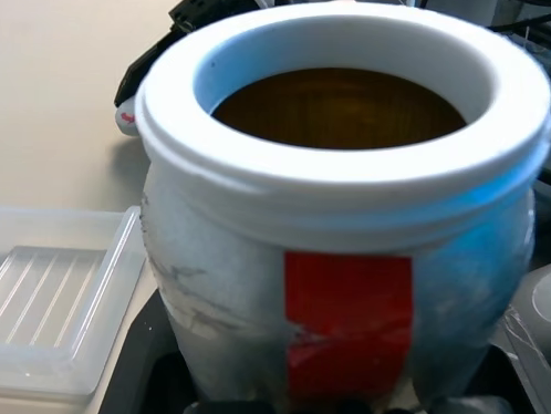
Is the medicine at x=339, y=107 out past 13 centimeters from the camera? No.
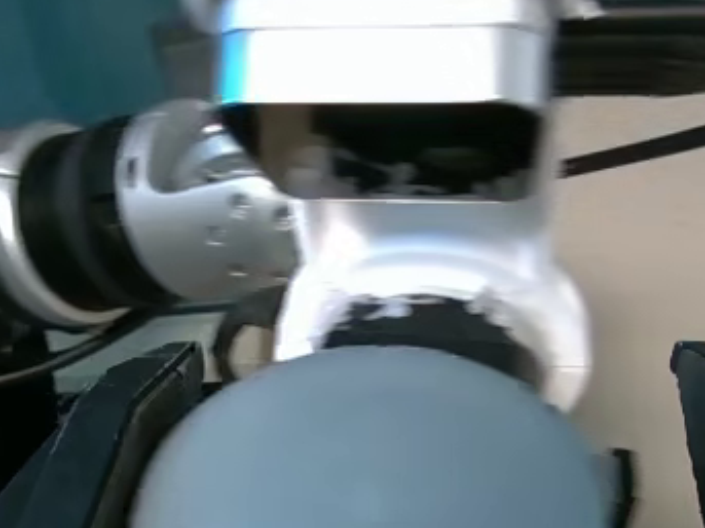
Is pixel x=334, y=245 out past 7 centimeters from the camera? Yes.
